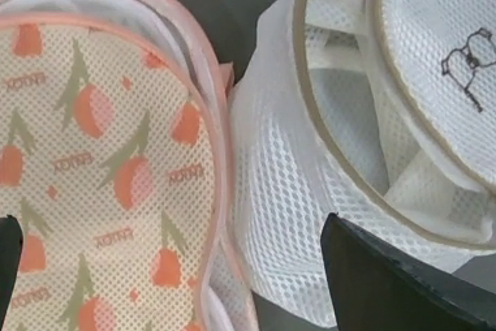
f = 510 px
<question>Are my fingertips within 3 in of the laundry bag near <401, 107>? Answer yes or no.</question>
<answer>no</answer>
